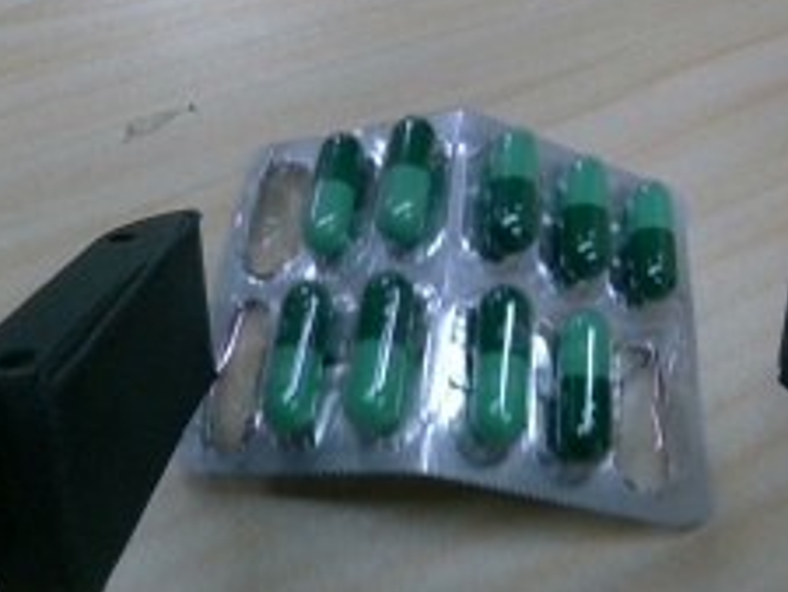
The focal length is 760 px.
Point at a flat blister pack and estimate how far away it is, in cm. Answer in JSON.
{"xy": [460, 306], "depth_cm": 10.4}
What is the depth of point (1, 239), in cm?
12.7
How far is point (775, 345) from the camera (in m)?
0.122
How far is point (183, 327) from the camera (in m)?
0.086
